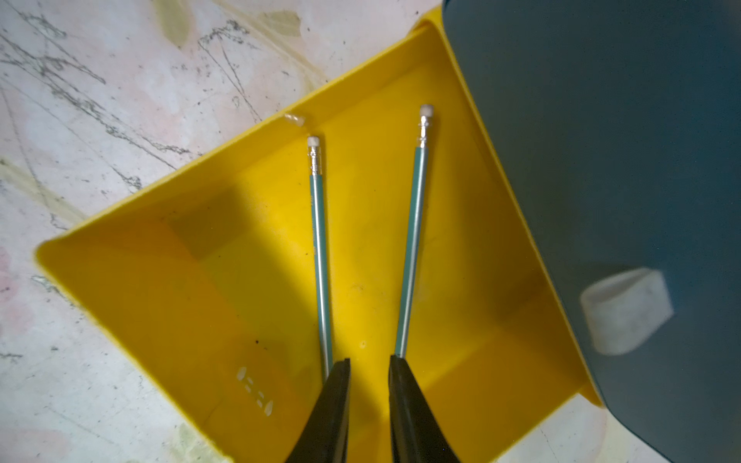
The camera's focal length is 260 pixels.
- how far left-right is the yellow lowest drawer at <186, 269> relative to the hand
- 93 millimetres to the left
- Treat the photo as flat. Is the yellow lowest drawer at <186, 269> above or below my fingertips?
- above
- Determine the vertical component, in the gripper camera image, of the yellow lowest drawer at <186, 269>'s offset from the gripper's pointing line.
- 10 millimetres up
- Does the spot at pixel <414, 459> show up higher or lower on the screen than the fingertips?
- lower
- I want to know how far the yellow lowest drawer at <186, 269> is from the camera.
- 133 millimetres
